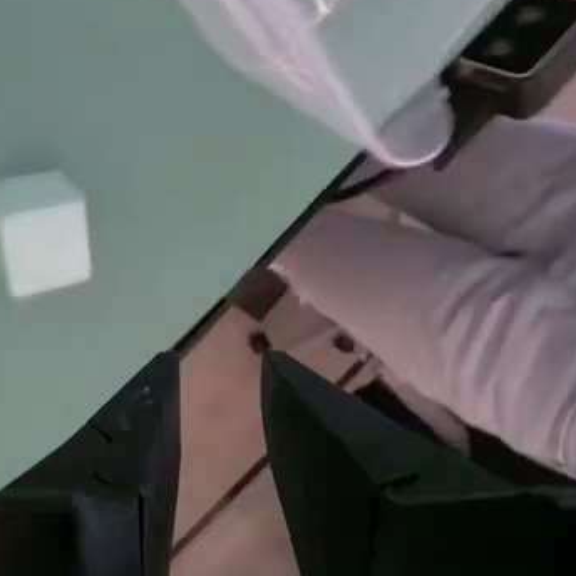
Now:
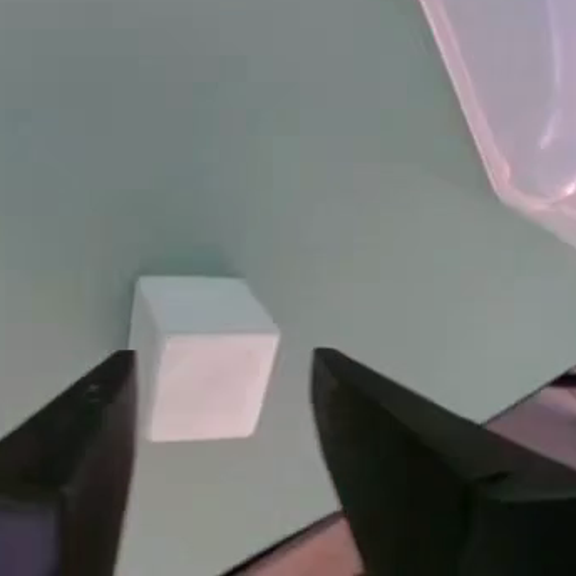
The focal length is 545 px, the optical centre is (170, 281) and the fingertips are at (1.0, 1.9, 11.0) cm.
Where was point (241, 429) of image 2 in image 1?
[82, 274]
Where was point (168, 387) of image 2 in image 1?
[14, 254]
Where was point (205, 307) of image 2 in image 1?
[30, 190]
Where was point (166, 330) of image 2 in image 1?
[2, 213]
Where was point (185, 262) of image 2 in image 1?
[14, 162]
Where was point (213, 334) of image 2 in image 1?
[35, 205]
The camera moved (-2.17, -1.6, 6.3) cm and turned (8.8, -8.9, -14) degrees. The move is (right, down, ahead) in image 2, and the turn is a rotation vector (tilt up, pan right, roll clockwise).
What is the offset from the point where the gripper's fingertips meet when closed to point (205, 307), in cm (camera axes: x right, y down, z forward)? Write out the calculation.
Same point in image 1: (30, 190)
Lens distortion: small
Without the rotation = (30, 190) rotated by (-8.8, 8.9, 14) degrees = (133, 255)
Parallax in x = 133 - 205 = -72 px
Pixels from centre = 133 - 170 = -37 px
Depth = (focal length × move right - pixels from centre × move ahead) / parallax = (545 × (-2.17) - (-37) × 6.3) / (-72) = (-1182.65 - (-233.1)) / (-72) = -949.55 / (-72) = 13.2 cm
Right of the camera = (x - centre x) × depth / focal length = (205 - 170) × 13.2 / 545 = 0.8 cm
Down from the camera = (y - centre y) × depth / focal length = (307 - 281) × 13.2 / 545 = 0.6 cm
Offset = (right, down, depth) - fingertips = (0.8, 0.6, 13.2) - (1.0, 1.9, 11.0) = (-0.2, -1.3, 2.2) cm
Would closing now pinch that exact spot? no
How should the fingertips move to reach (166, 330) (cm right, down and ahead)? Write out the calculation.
Same point in image 1: (2, 213)
Lens distortion: small
Without the rotation = (2, 213) rotated by (-8.8, 8.9, 14) degrees = (102, 270)
Parallax in x = 102 - 166 = -64 px
Pixels from centre = 102 - 170 = -68 px
Depth = (focal length × move right - pixels from centre × move ahead) / parallax = (545 × (-2.17) - (-68) × 6.3) / (-64) = (-1182.65 - (-428.4)) / (-64) = -754.25 / (-64) = 11.8 cm
Right of the camera = (x - centre x) × depth / focal length = (166 - 170) × 11.8 / 545 = -0.1 cm
Down from the camera = (y - centre y) × depth / focal length = (330 - 281) × 11.8 / 545 = 1.1 cm
Offset = (right, down, depth) - fingertips = (-0.1, 1.1, 11.8) - (1.0, 1.9, 11.0) = (-1.1, -0.8, 0.8) cm
Would closing now pinch that exact spot? maybe
